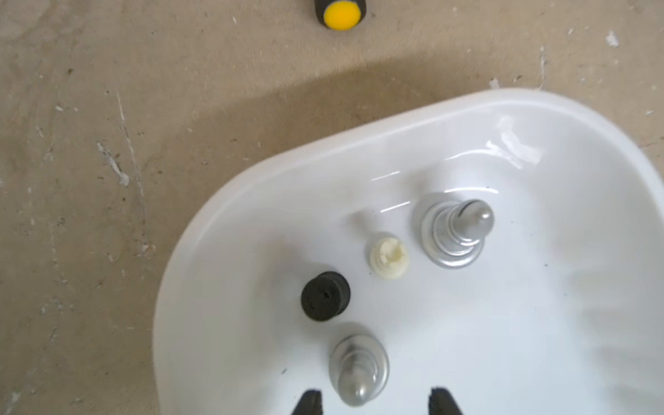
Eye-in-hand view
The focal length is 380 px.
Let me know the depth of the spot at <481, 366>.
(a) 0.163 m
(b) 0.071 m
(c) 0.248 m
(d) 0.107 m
(a)
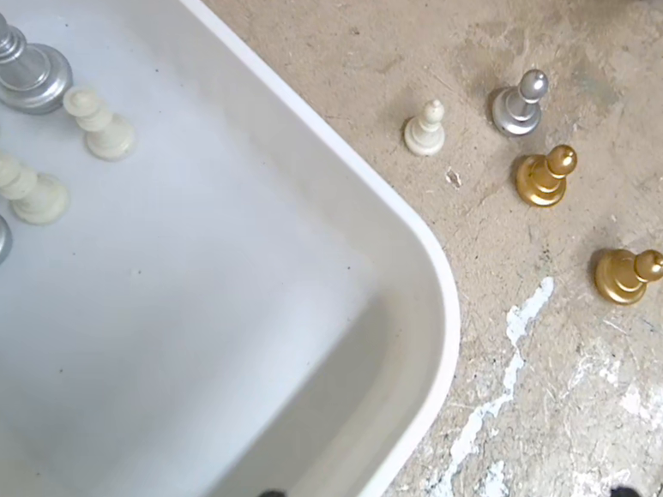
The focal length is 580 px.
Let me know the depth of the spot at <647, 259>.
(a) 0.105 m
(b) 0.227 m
(b)
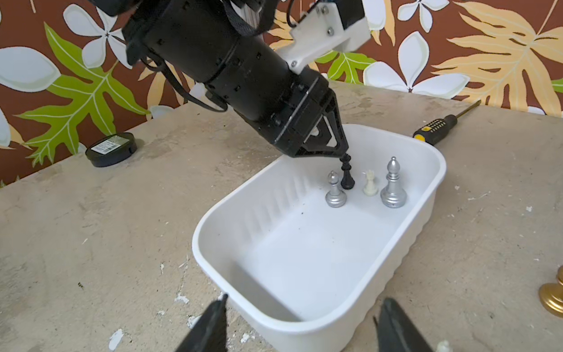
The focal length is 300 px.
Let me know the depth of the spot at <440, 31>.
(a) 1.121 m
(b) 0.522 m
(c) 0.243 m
(b)
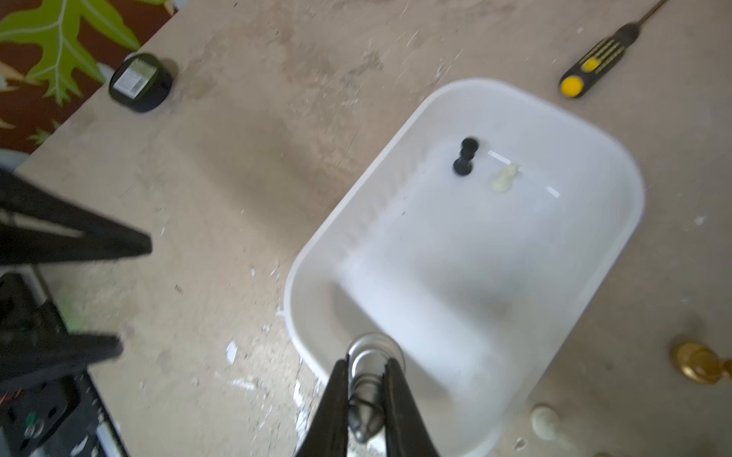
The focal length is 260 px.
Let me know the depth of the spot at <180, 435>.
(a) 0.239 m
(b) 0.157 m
(a)
